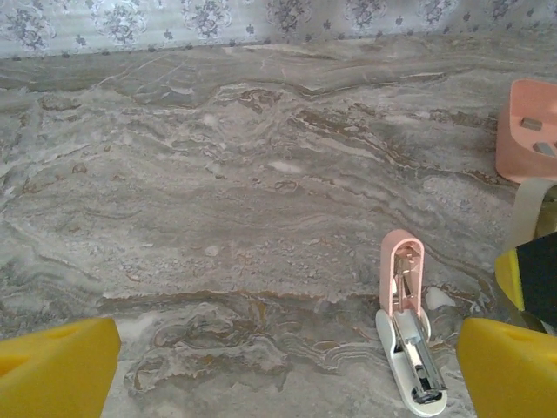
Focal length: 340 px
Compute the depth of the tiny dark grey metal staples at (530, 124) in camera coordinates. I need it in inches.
around 15.2 inches
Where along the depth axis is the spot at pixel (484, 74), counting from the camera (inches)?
around 18.2 inches
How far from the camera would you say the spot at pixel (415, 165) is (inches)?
around 13.7 inches
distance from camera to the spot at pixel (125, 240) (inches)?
around 11.1 inches
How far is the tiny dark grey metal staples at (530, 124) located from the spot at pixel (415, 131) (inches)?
around 5.3 inches
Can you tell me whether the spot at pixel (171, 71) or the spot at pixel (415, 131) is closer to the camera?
the spot at pixel (415, 131)
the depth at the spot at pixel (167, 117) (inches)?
around 15.2 inches
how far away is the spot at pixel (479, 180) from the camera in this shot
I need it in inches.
around 13.2 inches
